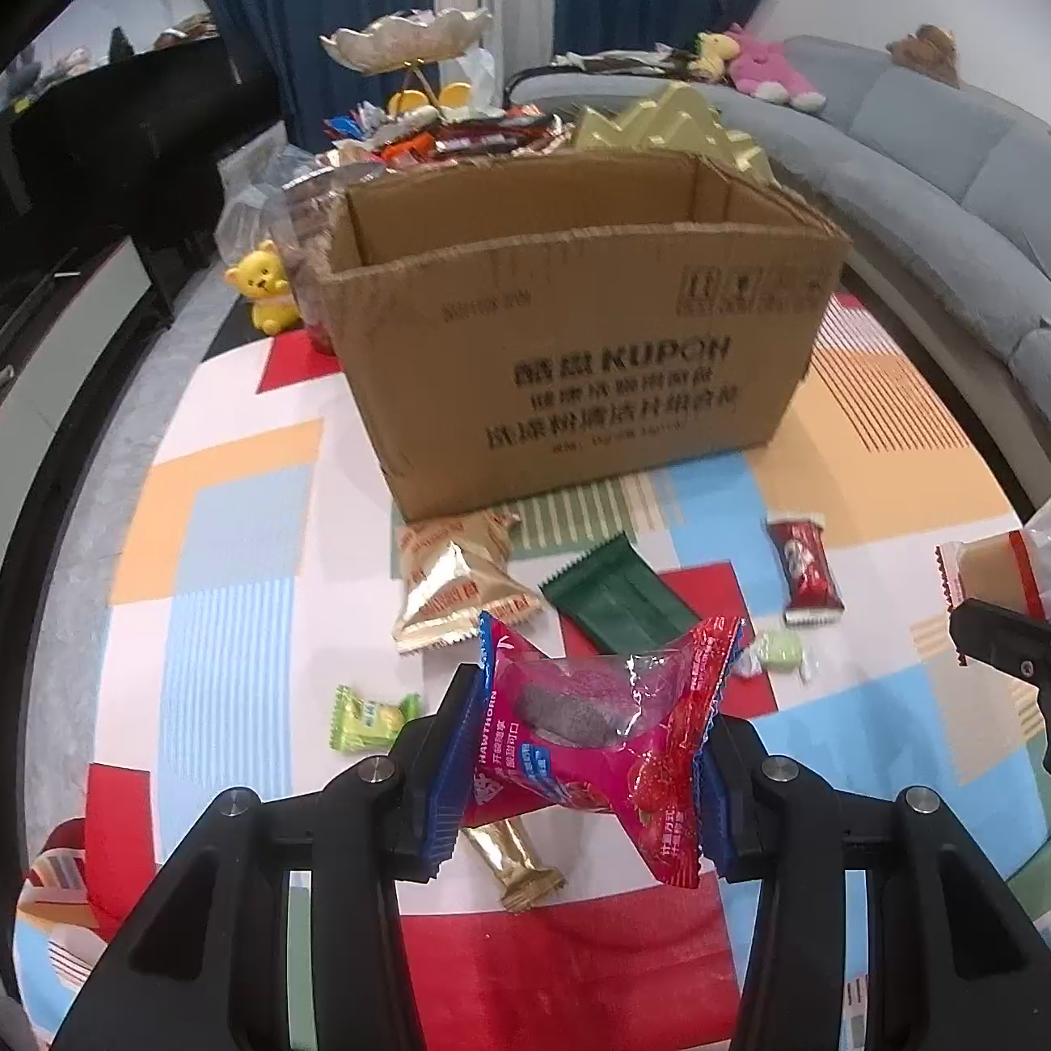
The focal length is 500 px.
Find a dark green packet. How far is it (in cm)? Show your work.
Location: (623, 603)
Endpoints: (584, 635), (654, 572)
Span in pixels = √((654 − 584)² + (635 − 572)²) = 94 px
Actual span ≈ 4.8 cm
Depth = focal length × actual span ÷ span in pixels = 500 × 4.8 ÷ 94 = 25.5 cm
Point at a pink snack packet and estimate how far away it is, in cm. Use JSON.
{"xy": [603, 740], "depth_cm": 9.3}
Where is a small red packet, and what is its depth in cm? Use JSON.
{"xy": [807, 571], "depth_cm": 24.1}
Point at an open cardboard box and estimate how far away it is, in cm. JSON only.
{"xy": [583, 356], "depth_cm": 19.8}
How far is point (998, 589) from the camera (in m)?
0.121
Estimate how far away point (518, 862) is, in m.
0.174
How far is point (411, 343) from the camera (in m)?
0.165
